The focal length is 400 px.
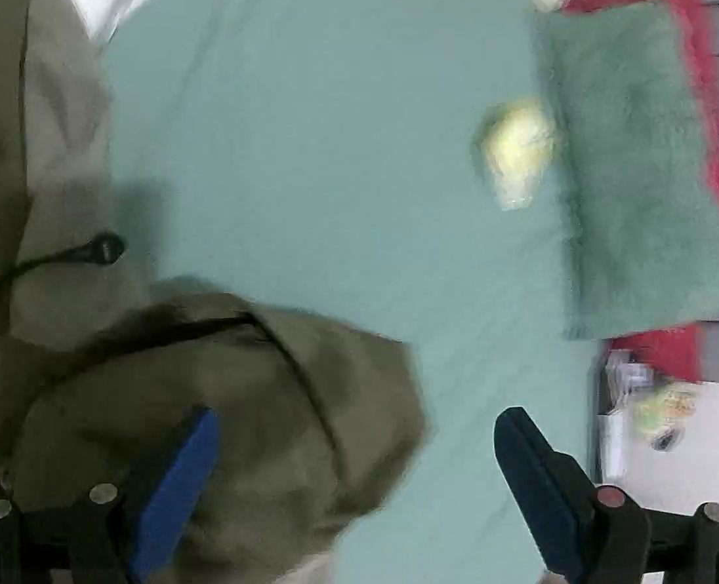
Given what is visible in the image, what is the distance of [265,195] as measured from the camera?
25.0 cm

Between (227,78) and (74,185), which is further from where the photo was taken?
(227,78)

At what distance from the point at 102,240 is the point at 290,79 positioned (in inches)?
6.85

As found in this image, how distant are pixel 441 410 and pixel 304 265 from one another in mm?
205

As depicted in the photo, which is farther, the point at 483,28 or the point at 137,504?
the point at 483,28

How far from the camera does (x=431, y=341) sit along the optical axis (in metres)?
0.361

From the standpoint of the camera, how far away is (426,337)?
1.169ft

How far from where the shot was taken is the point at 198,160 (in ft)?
0.718

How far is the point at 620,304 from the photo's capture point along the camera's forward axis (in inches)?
22.70

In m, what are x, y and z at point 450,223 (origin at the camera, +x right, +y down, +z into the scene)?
(0.087, -0.067, 0.379)

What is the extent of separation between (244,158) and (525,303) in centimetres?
39.6

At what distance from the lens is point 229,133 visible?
0.232 meters

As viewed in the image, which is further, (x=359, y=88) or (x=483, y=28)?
(x=483, y=28)

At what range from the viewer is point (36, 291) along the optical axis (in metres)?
0.146

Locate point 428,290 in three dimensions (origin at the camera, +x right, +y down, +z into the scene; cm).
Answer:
(6.1, -0.2, 35.7)

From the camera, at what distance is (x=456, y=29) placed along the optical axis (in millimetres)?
403

